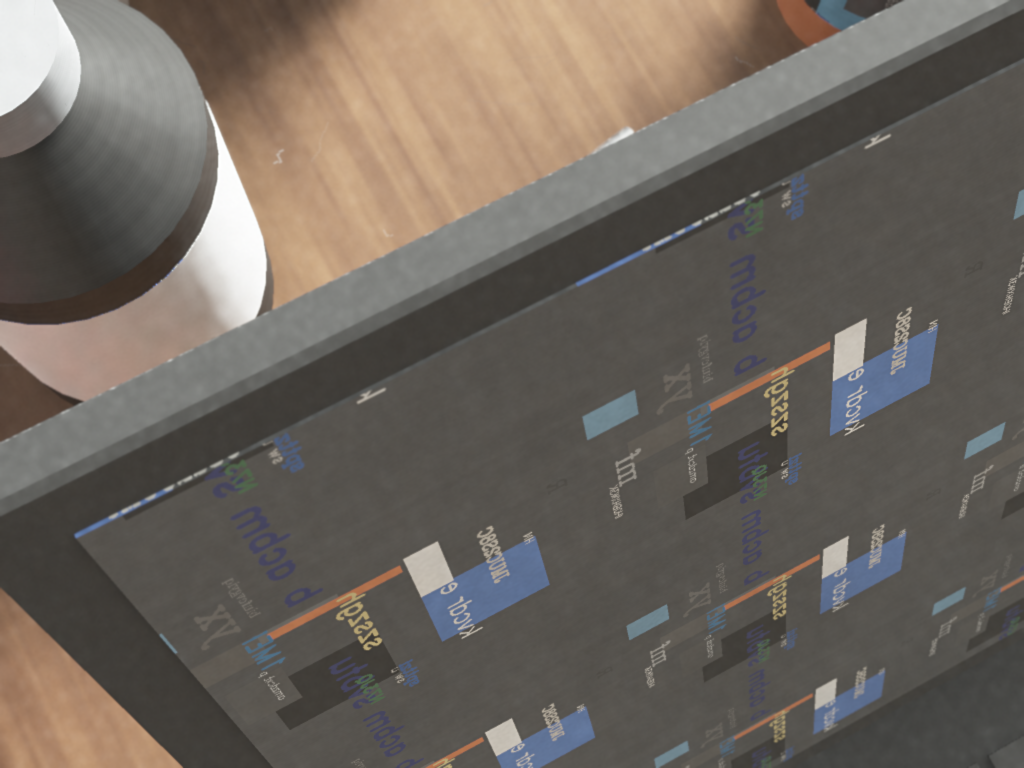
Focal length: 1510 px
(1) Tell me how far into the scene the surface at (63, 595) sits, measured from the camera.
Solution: The range from the camera to the surface at (63, 595) is 156 millimeters.
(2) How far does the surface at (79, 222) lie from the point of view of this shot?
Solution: The image puts the surface at (79, 222) at a depth of 260 millimeters.
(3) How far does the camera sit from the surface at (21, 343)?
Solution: The distance between the lens and the surface at (21, 343) is 295 millimeters.
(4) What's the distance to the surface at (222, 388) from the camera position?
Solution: As far as I can tell, the surface at (222, 388) is 145 millimeters from the camera.
